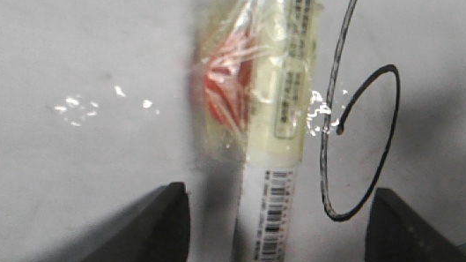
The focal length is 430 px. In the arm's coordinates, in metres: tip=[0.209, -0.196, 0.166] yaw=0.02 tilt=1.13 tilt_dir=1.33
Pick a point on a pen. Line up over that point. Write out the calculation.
Pen: pixel (284, 121)
Spot straight below the gripper: (278, 217)
Gap right in the picture ≈ -0.009 m
Gap up in the picture ≈ 0.018 m
Picture right, in the arm's axes = (cos(yaw), sin(yaw)) = (cos(0.02), sin(0.02)) = (1.000, 0.020)
Picture up, in the arm's axes = (-sin(yaw), cos(yaw)) = (-0.020, 1.000)
Move = gap right × picture right + gap up × picture up = -0.009 × (1.000, 0.020) + 0.018 × (-0.020, 1.000) = (-0.009, 0.018) m
Goal = tip + move = (0.209, -0.196) + (-0.009, 0.018) = (0.200, -0.178) m
Length of the move = √((-0.009)² + 0.018²) = 0.02012 m
Lined up before moving (within 0.02 m)? 0.02012 ≥ 0.02, so no
